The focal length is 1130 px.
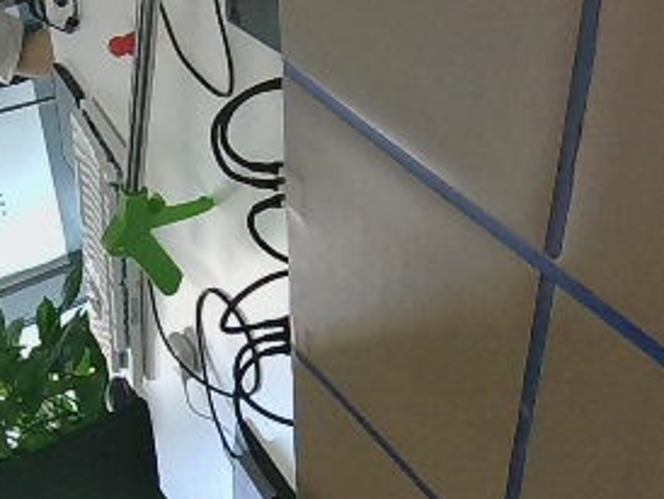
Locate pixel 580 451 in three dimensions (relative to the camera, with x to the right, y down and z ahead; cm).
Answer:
(12.4, 10.2, 58.5)

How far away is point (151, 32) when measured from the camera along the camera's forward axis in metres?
0.890

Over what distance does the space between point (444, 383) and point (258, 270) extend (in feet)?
1.260

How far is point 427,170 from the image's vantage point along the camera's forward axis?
2.009 feet

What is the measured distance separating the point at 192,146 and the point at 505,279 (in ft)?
1.801

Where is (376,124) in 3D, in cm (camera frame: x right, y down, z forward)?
(2.4, -6.9, 63.8)

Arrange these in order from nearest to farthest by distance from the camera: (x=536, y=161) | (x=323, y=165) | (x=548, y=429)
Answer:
(x=536, y=161) < (x=548, y=429) < (x=323, y=165)

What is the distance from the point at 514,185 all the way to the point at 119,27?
670mm

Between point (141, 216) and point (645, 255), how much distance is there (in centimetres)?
61.7

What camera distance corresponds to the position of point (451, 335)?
2.132 ft

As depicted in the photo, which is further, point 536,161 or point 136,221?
point 136,221

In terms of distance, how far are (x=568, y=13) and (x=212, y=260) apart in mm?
698

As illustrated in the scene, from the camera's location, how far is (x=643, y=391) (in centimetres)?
52.7

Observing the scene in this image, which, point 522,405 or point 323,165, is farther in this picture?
point 323,165

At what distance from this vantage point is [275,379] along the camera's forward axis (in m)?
1.042

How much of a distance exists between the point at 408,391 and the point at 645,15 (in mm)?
333

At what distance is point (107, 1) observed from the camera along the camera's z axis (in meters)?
1.124

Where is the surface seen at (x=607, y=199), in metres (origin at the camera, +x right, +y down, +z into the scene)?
(0.116, -0.021, 0.502)

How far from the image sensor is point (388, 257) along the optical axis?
26.77 inches

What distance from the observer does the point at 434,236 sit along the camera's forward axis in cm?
62.8

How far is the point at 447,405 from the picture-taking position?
2.245ft

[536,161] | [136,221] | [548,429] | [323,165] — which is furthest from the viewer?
[136,221]

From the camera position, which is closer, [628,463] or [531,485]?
[628,463]
